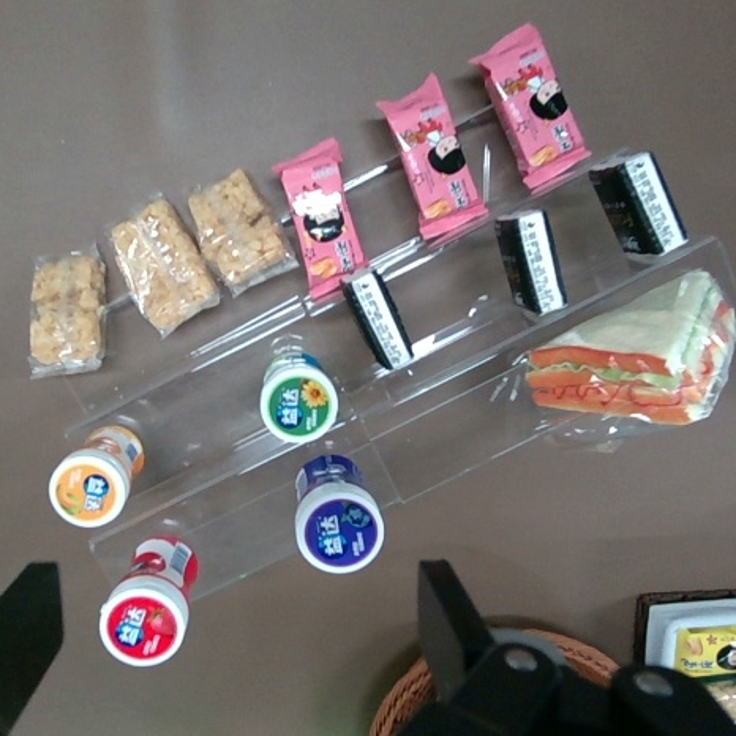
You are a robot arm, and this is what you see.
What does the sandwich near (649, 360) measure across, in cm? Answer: approx. 12 centimeters
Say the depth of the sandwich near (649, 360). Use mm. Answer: approx. 351 millimeters
